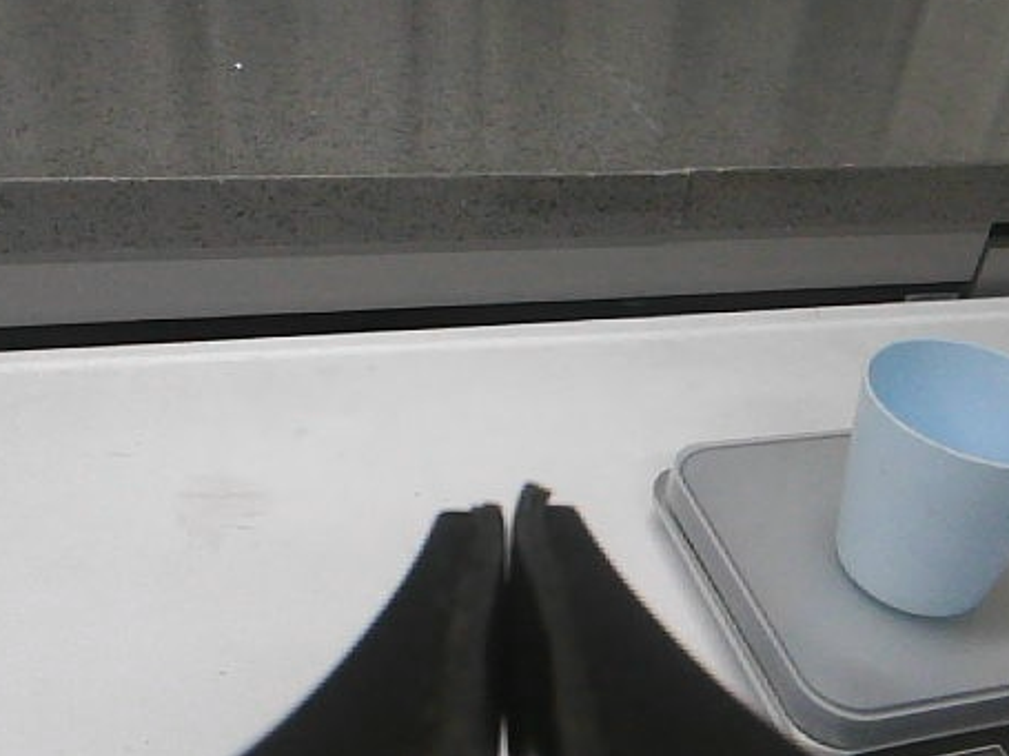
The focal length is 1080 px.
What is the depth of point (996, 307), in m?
0.685
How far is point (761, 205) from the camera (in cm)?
60.8
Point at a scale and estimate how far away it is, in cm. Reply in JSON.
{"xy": [1003, 719], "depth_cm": 38.6}
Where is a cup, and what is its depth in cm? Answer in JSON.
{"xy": [970, 486], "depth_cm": 36.0}
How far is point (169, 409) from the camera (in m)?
0.530
